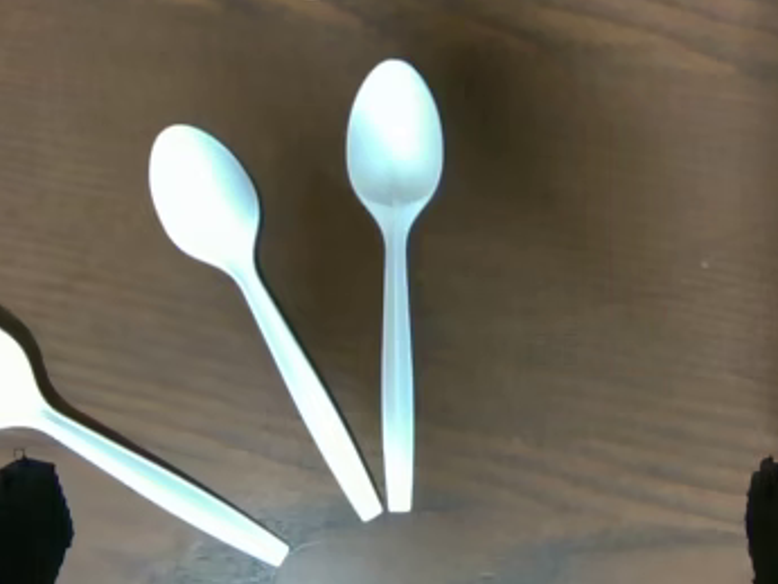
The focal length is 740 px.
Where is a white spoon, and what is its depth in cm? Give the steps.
Location: (395, 129)
Edges: (395, 62), (395, 510)
Apparent size = 510 - 62 = 448 px
Actual size: about 16.9 cm
Distance from the camera = focal length * actual size / apparent size = 740 * 16.9 / 448 = 27.9 cm
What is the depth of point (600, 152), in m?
0.296
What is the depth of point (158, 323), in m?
0.274
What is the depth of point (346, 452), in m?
0.265
